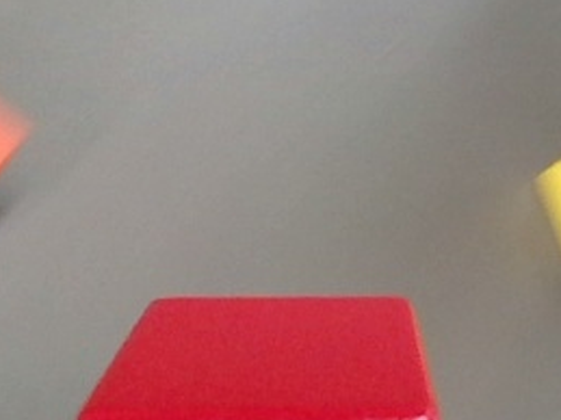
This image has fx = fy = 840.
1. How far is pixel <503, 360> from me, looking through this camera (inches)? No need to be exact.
Close to 15 in.
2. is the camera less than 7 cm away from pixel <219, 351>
no
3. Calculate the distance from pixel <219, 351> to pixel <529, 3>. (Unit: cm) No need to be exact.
It's about 40 cm.
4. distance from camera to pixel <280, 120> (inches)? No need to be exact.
Around 14 in.
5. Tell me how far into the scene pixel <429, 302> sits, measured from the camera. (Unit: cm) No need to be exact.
Maybe 36 cm.
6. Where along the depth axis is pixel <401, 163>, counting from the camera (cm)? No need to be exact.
38 cm.
